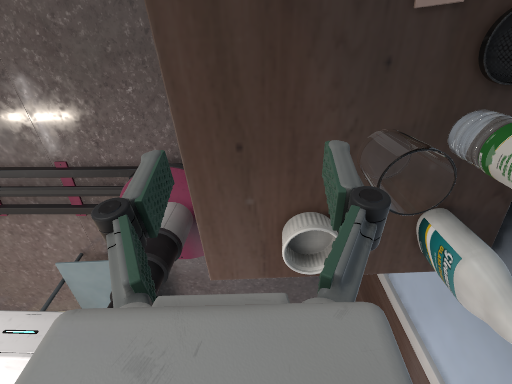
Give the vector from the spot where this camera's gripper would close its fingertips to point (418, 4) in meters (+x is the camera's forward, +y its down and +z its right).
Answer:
(0.122, -0.184, 0.178)

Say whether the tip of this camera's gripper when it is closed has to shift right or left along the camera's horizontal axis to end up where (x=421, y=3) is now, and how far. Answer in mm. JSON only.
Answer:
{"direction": "right", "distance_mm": 181}

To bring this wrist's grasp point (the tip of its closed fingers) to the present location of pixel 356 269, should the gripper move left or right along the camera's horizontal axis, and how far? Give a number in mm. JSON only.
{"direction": "right", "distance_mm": 40}

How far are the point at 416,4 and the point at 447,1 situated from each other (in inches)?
1.23

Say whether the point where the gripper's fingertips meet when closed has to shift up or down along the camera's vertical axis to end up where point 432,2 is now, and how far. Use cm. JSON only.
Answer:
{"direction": "up", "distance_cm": 18.5}

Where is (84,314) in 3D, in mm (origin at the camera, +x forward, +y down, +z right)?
(61, 28, -39)

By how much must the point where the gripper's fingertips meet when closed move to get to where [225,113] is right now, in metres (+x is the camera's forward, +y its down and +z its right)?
(0.186, -0.088, -0.033)

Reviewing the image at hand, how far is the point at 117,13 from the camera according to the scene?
1003 millimetres

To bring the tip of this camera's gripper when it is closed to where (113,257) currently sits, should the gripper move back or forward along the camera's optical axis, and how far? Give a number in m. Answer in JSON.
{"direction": "back", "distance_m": 0.056}

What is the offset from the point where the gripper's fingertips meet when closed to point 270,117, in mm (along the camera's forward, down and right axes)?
(187, -83, 25)

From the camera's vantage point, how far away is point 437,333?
630 millimetres

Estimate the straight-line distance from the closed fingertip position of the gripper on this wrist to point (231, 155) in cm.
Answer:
21.9

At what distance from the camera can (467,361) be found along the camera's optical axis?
1.748ft

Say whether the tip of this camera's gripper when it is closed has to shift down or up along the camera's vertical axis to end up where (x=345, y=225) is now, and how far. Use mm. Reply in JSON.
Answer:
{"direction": "down", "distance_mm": 26}

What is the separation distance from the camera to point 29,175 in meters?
1.30

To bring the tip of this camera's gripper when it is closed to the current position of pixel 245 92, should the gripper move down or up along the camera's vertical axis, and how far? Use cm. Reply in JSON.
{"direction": "up", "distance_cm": 11.0}

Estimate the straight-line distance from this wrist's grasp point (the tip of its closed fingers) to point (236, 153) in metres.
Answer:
0.22

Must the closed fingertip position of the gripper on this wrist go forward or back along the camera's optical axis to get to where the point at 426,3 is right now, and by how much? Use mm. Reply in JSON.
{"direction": "forward", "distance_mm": 122}
